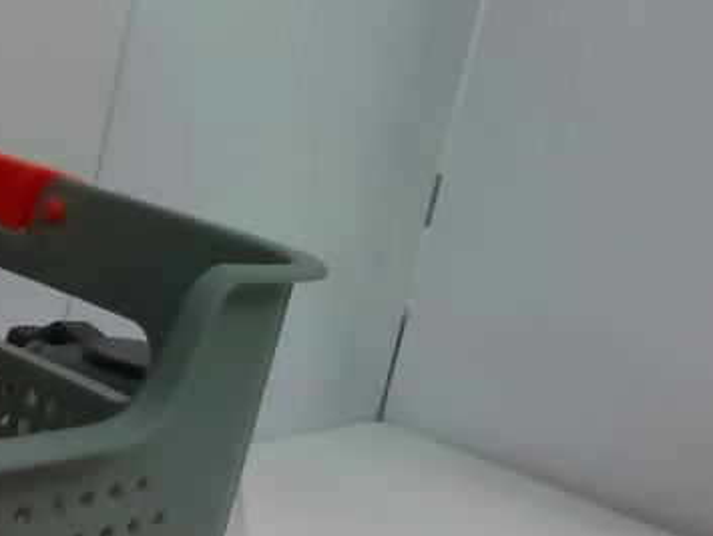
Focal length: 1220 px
> Can you tell how far the surface at <338, 119> is from the camera? Use a full sentence.
The distance between the lens and the surface at <338, 119> is 826 millimeters.
> Tell me the distance from the camera to the surface at <296, 31>. Use a full sentence.
Seen from the camera, the surface at <296, 31> lies at a depth of 757 millimeters.
> is the camera less than 1000 millimeters away from the surface at <31, 17>
(Y/N)
Y
> Tell me if the surface at <15, 257> is beyond 200 millimeters from the camera. (Y/N)
Y
> Of the surface at <539, 514> and the surface at <169, 195>, which one is farther from the camera? Use a full sentence.
Looking at the surface at <169, 195> and the surface at <539, 514>, the one further back is the surface at <539, 514>.
> Tell me the distance from the viewpoint to the surface at <609, 358>. Use a full sentence.
The surface at <609, 358> has a depth from the camera of 920 millimeters.
> What's the as-the-crow-flies distance from the surface at <609, 358> to the surface at <169, 195>? Use a full sentence.
A straight line from the surface at <609, 358> to the surface at <169, 195> would be 385 millimeters long.
